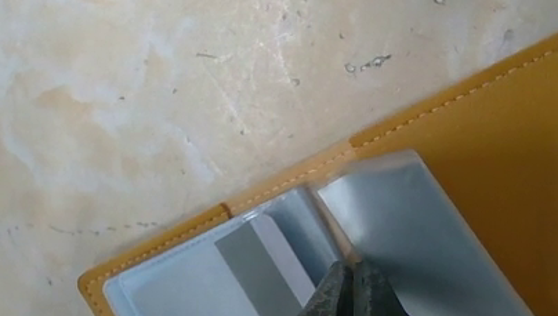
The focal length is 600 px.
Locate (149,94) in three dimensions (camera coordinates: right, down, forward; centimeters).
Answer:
(-3.4, -1.7, 17.3)

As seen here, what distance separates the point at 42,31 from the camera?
187 millimetres

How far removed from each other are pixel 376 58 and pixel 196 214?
69 millimetres

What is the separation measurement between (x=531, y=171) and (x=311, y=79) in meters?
0.06

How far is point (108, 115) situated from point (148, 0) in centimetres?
3.6

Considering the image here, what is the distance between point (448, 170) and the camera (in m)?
0.13

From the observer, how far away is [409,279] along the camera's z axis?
0.14 m

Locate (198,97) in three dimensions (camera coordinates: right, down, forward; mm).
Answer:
(-21, -16, 165)

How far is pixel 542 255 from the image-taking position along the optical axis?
12.6 centimetres

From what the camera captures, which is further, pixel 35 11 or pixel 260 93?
pixel 35 11

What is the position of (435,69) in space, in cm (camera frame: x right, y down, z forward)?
(3.6, -2.0, 13.3)

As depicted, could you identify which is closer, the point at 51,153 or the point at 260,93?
the point at 260,93

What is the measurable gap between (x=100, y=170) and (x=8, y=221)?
0.05 m

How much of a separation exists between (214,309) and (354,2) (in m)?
0.09

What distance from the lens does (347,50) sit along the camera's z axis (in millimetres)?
143

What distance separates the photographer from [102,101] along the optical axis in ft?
0.59

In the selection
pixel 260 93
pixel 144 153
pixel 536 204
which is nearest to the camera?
pixel 536 204

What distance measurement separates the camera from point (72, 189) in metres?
0.19

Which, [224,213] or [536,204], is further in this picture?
[224,213]

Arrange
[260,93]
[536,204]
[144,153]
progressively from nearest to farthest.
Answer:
[536,204]
[260,93]
[144,153]

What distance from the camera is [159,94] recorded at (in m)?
0.17

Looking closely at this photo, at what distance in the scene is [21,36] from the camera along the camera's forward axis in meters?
0.19

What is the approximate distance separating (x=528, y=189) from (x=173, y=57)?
0.321ft
